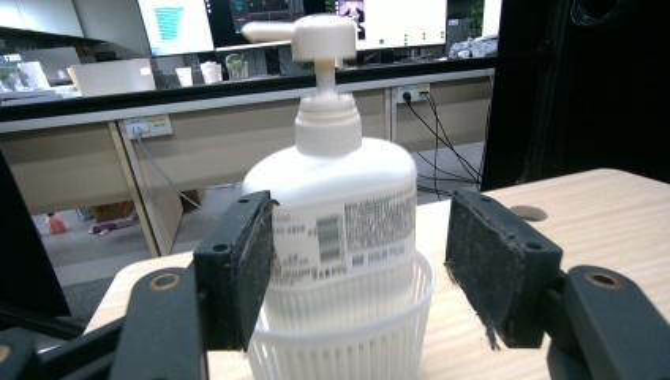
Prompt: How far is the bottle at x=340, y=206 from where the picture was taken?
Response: Approx. 0.16 meters

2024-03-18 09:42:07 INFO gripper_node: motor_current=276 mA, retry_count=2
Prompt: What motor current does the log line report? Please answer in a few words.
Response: 276 mA

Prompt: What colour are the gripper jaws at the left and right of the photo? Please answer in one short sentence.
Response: The gripper jaws are black.

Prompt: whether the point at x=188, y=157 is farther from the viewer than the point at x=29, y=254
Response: Yes

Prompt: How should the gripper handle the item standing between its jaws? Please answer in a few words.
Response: Grip its body gently, keeping it upright.

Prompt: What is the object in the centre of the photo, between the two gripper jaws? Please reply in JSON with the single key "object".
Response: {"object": "pump bottle"}

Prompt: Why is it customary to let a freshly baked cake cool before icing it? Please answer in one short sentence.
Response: A warm cake would cause the icing to melt and slide off.

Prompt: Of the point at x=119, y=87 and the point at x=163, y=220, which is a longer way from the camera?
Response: The point at x=163, y=220

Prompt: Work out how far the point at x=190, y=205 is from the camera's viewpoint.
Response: Approx. 2.14 meters

